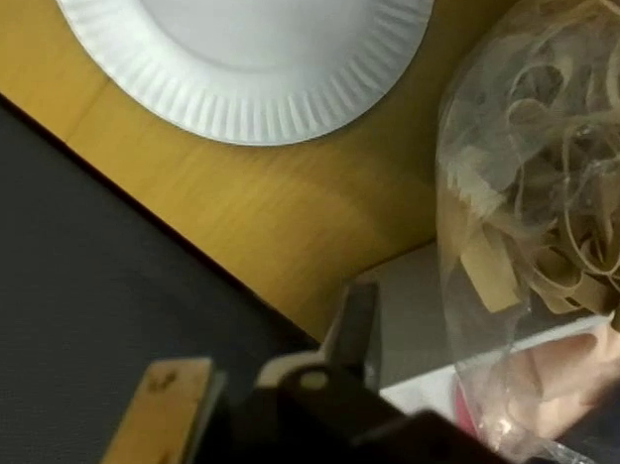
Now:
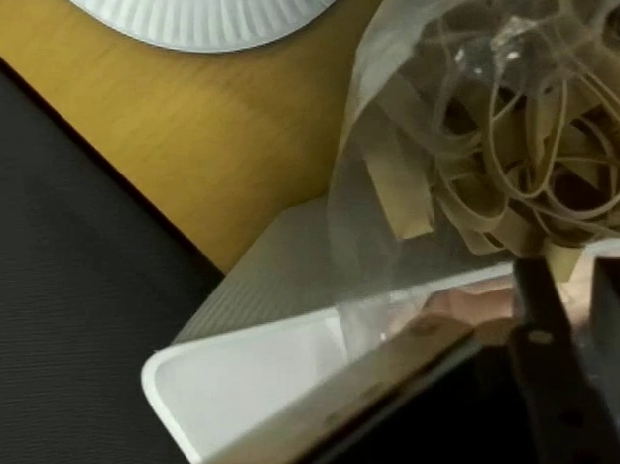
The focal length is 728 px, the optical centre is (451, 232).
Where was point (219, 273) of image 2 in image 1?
[308, 337]
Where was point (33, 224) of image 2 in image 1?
[137, 313]
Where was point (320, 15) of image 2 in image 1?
[379, 101]
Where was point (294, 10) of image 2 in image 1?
[354, 99]
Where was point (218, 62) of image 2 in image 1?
[289, 151]
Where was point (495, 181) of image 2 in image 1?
[570, 256]
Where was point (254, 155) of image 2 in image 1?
[327, 228]
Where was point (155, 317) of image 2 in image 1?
[251, 384]
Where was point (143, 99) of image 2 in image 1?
[223, 190]
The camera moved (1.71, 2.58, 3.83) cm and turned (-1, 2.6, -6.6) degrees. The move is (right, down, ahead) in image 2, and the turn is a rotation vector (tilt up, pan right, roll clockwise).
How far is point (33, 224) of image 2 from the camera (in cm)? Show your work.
Same point in image 1: (137, 313)
Lens distortion: small
Corrected for the turn = (137, 313) rotated by (1, -2.6, 6.6) degrees = (91, 263)
Shift in x = 91 − 33 = 58 px
Pixels from centre = 91 − 451 = -360 px
Depth = (focal length × move right − pixels from centre × move ahead) ÷ shift = (728 × 1.71 − (-360) × 3.83) ÷ 58 = (1244.88 − (-1378.8)) ÷ 58 = 2623.68 ÷ 58 = 45.2 cm
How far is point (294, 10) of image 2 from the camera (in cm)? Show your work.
Same point in image 1: (354, 99)
Lens distortion: small
Corrected for the turn = (354, 99) rotated by (1, -2.6, 6.6) degrees = (337, 73)
Shift in y = 73 − 10 = 63 px
Pixels from centre = 73 − 232 = -159 px
Depth = (focal length × move down − pixels from centre × move ahead) ÷ shift = (728 × 2.58 − (-159) × 3.83) ÷ 63 = (1878.24 − (-608.97)) ÷ 63 = 2487.21 ÷ 63 = 39.5 cm
